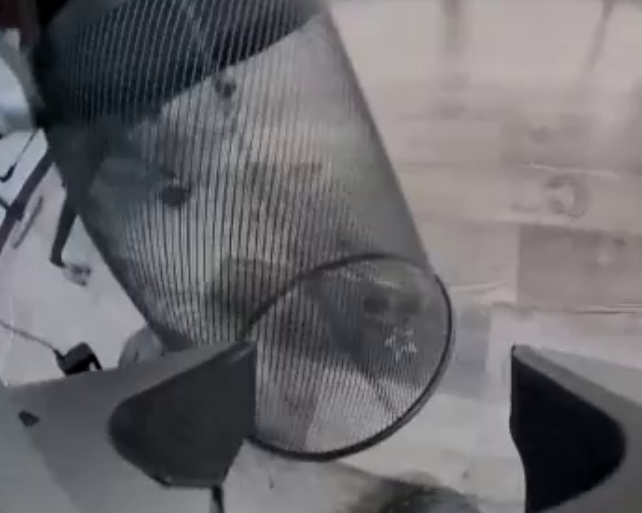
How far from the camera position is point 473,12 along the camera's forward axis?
1.702 ft

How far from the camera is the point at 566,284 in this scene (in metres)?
0.239

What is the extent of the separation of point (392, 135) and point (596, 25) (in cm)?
65.6

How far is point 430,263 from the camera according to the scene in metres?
0.319

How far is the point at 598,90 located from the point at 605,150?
0.161 meters

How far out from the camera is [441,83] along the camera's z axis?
438mm

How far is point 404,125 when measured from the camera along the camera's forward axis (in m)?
0.427

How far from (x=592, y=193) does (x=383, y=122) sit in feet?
1.152

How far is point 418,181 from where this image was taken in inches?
14.59

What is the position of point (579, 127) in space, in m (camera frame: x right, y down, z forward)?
(0.389, -0.190, 0.288)

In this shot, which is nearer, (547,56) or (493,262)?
(493,262)

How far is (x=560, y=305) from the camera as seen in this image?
9.27 inches

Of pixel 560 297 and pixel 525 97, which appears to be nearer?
pixel 560 297

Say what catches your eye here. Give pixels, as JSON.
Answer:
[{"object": "wastebasket", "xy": [211, 174]}]

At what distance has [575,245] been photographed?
246 mm

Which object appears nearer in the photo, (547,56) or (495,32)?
(547,56)

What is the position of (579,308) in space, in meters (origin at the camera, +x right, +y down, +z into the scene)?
(0.267, 0.067, 0.223)

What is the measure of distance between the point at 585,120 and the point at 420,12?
24.27 inches
